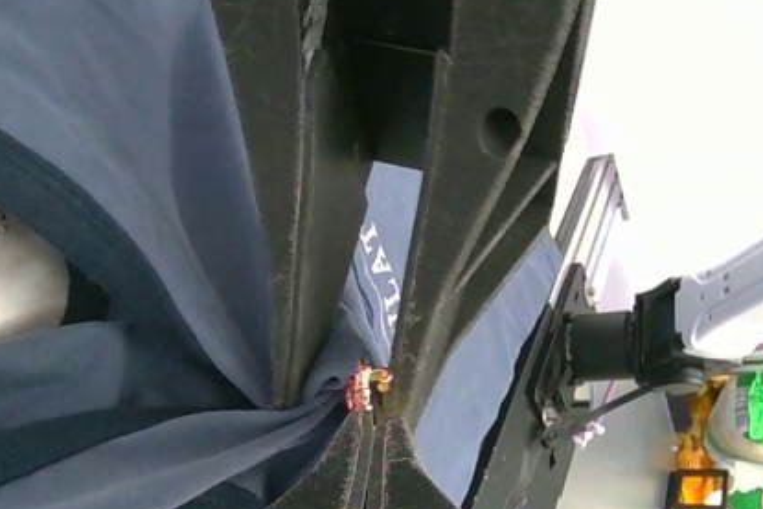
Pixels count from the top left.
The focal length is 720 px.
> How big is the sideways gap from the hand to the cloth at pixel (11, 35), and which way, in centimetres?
Left 10.7 centimeters
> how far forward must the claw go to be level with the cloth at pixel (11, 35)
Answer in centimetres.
Around 11.6 centimeters
